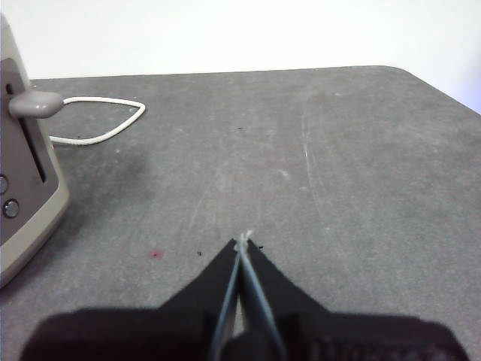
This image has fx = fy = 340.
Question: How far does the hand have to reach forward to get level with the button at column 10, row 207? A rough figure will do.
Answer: 10 centimeters or so.

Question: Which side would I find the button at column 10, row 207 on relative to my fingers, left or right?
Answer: Left, that's it.

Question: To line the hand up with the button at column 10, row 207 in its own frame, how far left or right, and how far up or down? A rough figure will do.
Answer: Go 17 centimeters to the left and 3 centimeters down.

